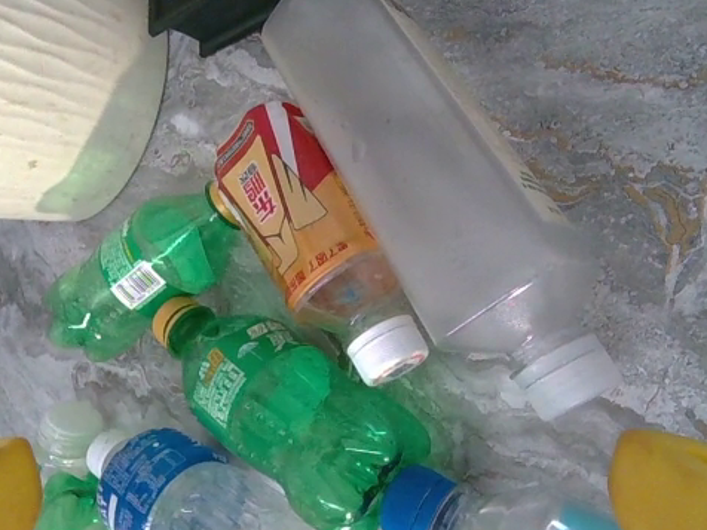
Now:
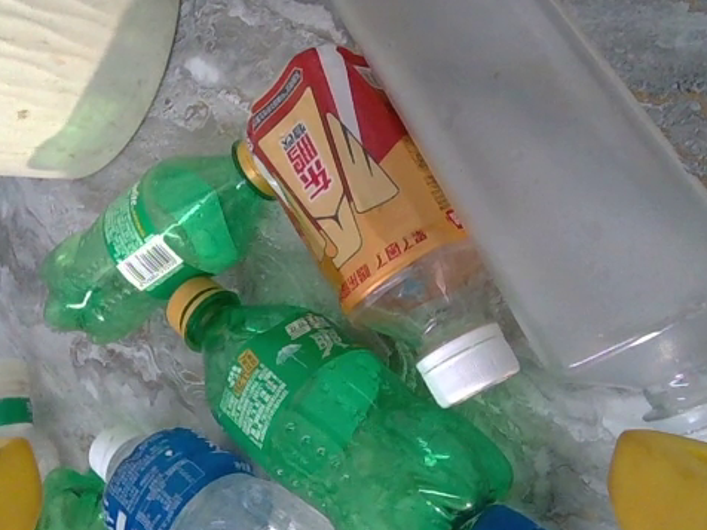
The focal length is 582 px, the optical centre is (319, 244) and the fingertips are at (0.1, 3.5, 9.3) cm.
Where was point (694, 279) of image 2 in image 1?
[526, 259]
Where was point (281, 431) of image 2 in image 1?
[240, 410]
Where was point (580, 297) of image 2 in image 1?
[450, 281]
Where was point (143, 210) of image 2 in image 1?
[132, 240]
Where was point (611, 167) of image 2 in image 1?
[467, 183]
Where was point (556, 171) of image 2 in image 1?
[430, 187]
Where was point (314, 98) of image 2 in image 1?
[262, 143]
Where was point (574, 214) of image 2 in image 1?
[443, 218]
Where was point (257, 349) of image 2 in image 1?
[222, 347]
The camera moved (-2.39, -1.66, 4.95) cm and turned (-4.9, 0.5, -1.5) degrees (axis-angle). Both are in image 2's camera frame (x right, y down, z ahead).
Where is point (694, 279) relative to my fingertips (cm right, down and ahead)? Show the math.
Match in image 1: (526, 259)
Lens distortion: small
Without the rotation = (526, 259) rotated by (4.9, -0.5, 1.5) degrees = (521, 215)
Disparity in x = 521 - 694 = -173 px
Pixels from centre = 521 - 319 = 202 px
Depth = (focal length * move right - pixels from centre * move ahead) / disparity = (582 * (-2.39) - 202 * 4.95) / (-173) = (-1390.98 - 999.9) / (-173) = -2390.88 / (-173) = 13.8 cm
Right of the camera = (x - centre x) * depth / focal length = (694 - 319) * 13.8 / 582 = 8.9 cm
Down from the camera = (y - centre y) * depth / focal length = (279 - 244) * 13.8 / 582 = 0.8 cm
Offset = (right, down, depth) - fingertips = (8.9, 0.8, 13.8) - (0.1, 3.5, 9.3) = (8.8, -2.7, 4.5) cm
If I closed now, would that point be between the fingertips? no
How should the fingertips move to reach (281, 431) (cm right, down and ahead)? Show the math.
Match in image 1: (240, 410)
Lens distortion: small
Without the rotation = (240, 410) rotated by (4.9, -0.5, 1.5) degrees = (233, 355)
Disparity in y = 355 - 431 = -76 px
Pixels from centre = 355 - 244 = 111 px
Depth = (focal length * move down - pixels from centre * move ahead) / disparity = (582 * (-1.66) - 111 * 4.95) / (-76) = (-966.12 - 549.45) / (-76) = -1515.57 / (-76) = 19.9 cm
Right of the camera = (x - centre x) * depth / focal length = (281 - 319) * 19.9 / 582 = -1.3 cm
Down from the camera = (y - centre y) * depth / focal length = (431 - 244) * 19.9 / 582 = 6.4 cm
Offset = (right, down, depth) - fingertips = (-1.3, 6.4, 19.9) - (0.1, 3.5, 9.3) = (-1.4, 2.9, 10.6) cm
If I closed now, would that point be between the fingertips? no
